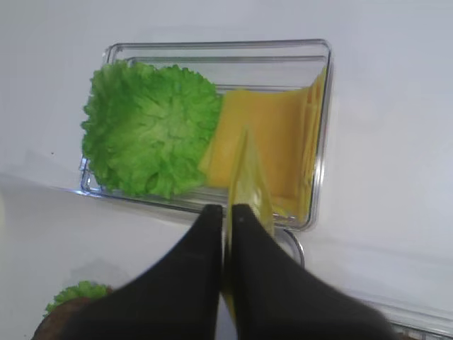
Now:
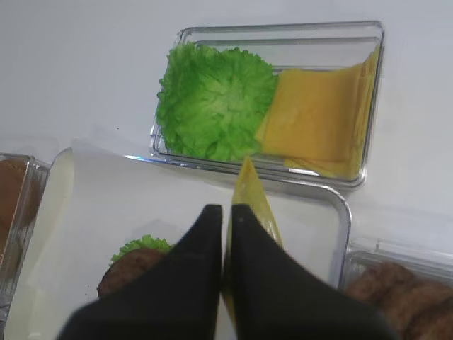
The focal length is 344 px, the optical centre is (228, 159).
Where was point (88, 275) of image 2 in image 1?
[25, 323]
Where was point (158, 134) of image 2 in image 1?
[87, 169]
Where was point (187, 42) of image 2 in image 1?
[117, 60]
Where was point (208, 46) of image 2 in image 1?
[143, 63]
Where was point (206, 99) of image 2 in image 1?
[143, 124]
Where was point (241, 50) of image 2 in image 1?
[181, 68]
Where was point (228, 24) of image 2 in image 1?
[170, 35]
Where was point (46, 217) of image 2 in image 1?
out of view
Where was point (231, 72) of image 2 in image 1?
[171, 93]
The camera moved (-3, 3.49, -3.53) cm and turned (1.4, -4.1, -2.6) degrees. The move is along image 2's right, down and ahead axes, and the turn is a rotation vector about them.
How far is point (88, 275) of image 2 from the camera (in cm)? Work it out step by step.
In image 1: (25, 323)
Lens distortion: small
With the camera's turn undone = (25, 323) rotated by (-1.4, 4.1, 2.6) degrees = (48, 318)
Disparity in y = 318 - 275 = 43 px
Pixels from centre = 318 - 159 = 159 px
Depth = (focal length · move down - pixels from centre · move ahead) / disparity = (344 · 3.49 - 159 · (-3.53)) / 43 = (1200.56 - (-561.27)) / 43 = 1761.83 / 43 = 41.0 cm
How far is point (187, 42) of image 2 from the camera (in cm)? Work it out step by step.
In image 1: (117, 60)
Lens distortion: small
With the camera's turn undone = (117, 60) rotated by (-1.4, 4.1, 2.6) degrees = (149, 67)
Disparity in x = 149 - 187 = -38 px
Pixels from centre = 149 - 228 = -79 px
Depth = (focal length · move right - pixels from centre · move ahead) / disparity = (344 · (-3) - (-79) · (-3.53)) / (-38) = (-1032 - 278.87) / (-38) = -1310.87 / (-38) = 34.5 cm
